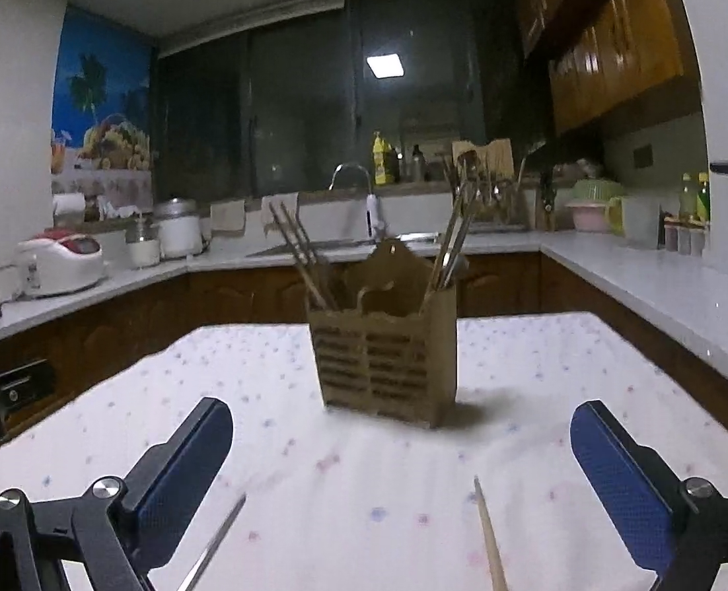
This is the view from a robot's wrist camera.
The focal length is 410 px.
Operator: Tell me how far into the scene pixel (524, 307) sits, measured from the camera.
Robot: About 140cm
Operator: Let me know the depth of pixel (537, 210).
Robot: About 170cm
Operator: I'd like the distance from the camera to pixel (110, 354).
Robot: About 119cm
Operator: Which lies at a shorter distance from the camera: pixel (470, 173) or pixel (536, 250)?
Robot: Pixel (536, 250)
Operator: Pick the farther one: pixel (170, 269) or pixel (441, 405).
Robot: Pixel (170, 269)
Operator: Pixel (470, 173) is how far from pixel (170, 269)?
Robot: About 133cm
